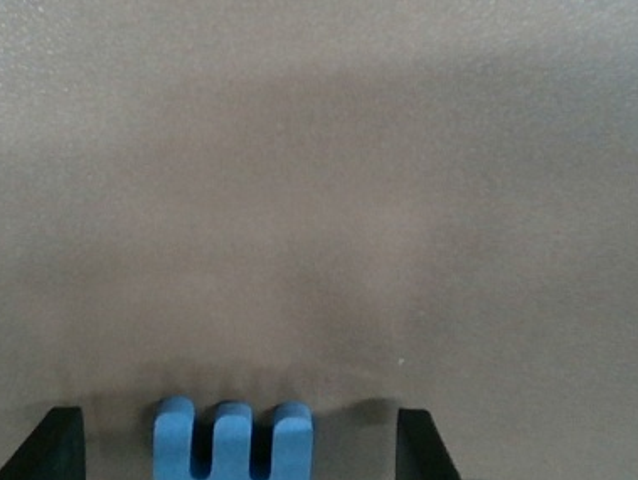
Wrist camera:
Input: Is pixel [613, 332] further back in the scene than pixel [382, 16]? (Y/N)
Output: Y
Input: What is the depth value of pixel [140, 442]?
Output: 155 mm
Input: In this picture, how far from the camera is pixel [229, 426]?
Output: 150 mm
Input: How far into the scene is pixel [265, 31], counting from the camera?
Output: 136 mm
